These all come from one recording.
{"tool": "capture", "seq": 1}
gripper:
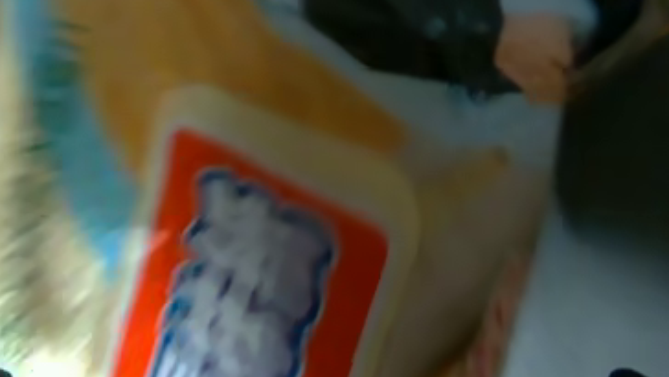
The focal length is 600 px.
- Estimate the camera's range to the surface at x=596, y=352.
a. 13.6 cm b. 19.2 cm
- a
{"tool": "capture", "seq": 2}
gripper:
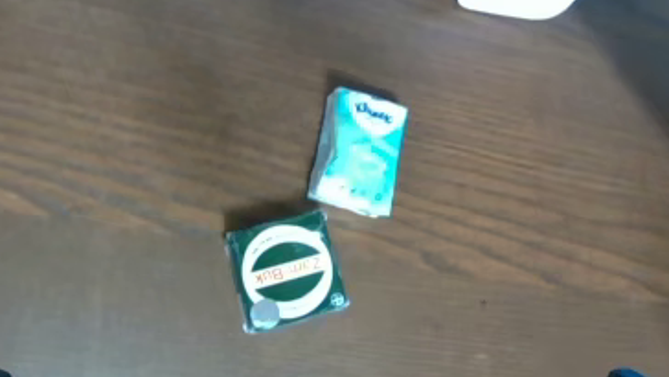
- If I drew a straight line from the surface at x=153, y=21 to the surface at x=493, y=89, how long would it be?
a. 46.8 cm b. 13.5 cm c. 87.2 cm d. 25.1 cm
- d
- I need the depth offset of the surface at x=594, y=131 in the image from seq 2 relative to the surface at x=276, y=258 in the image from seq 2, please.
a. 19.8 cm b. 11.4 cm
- b
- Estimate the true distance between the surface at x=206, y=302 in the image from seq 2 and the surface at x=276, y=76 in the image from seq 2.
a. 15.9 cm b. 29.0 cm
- a
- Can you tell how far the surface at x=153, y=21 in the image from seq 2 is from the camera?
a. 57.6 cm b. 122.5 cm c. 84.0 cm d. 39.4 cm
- d
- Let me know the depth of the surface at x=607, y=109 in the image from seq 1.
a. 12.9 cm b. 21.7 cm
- a
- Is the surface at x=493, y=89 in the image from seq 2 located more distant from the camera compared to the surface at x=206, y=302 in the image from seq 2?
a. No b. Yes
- b
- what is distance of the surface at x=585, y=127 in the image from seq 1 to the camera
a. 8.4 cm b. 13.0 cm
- b
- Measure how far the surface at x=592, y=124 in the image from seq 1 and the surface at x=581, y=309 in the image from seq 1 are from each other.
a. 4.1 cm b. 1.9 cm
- a
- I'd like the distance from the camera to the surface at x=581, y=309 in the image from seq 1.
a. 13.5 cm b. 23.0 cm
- a
